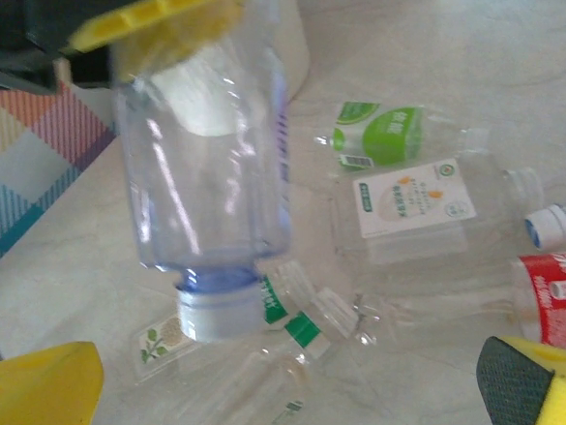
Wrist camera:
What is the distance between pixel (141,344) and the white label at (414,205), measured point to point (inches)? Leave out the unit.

9.9

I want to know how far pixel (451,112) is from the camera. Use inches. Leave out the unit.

16.0

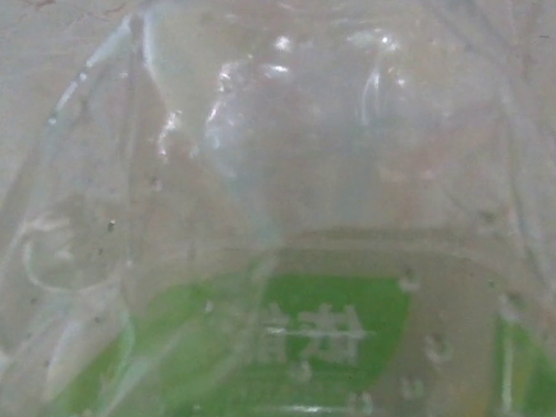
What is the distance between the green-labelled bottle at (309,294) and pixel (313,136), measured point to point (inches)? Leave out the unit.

1.2

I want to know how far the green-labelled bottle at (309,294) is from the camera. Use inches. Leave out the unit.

3.6

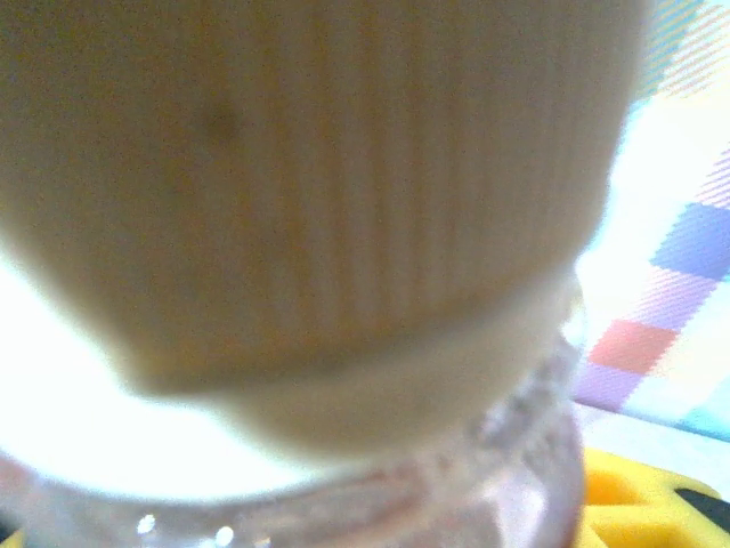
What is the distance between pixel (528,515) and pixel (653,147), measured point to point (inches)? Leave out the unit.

20.1

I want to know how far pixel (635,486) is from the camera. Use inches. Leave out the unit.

2.5

